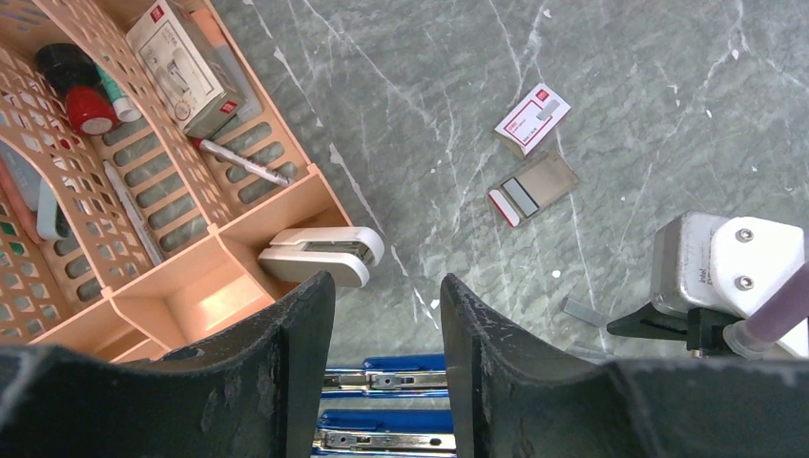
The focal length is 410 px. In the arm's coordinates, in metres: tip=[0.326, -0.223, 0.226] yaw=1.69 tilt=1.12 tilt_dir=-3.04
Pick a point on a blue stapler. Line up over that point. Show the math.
Blue stapler: at (391, 376)
Where the gripper would land: (388, 309)
Gap right in the image ≈ 0.004 m
Gap up in the image ≈ -0.054 m
Image right, in the arm's axes = (cos(yaw), sin(yaw)) = (cos(1.69), sin(1.69)) = (-0.119, 0.993)
Image up, in the arm's axes = (-sin(yaw), cos(yaw)) = (-0.993, -0.119)
Move = gap right × image right + gap up × image up = 0.004 × (-0.119, 0.993) + (-0.054) × (-0.993, -0.119) = (0.053, 0.010) m
New position = tip + move = (0.326, -0.223) + (0.053, 0.010) = (0.379, -0.213) m
Distance to move = √(0.053² + 0.010²) = 0.054 m
Lined up before the move (within 0.02 m)? 0.054 ≥ 0.02, so no
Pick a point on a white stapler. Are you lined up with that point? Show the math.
White stapler: at (338, 250)
Where the gripper would land: (388, 309)
Gap right in the image ≈ -0.038 m
Gap up in the image ≈ 0.039 m
Image right, in the arm's axes = (cos(yaw), sin(yaw)) = (cos(1.69), sin(1.69)) = (-0.119, 0.993)
Image up, in the arm's axes = (-sin(yaw), cos(yaw)) = (-0.993, -0.119)
Move = gap right × image right + gap up × image up = -0.038 × (-0.119, 0.993) + 0.039 × (-0.993, -0.119) = (-0.034, -0.042) m
New position = tip + move = (0.326, -0.223) + (-0.034, -0.042) = (0.292, -0.265) m
Distance to move = √((-0.034)² + (-0.042)²) = 0.054 m
Lined up (within 0.02 m)? 0.054 ≥ 0.02, so no
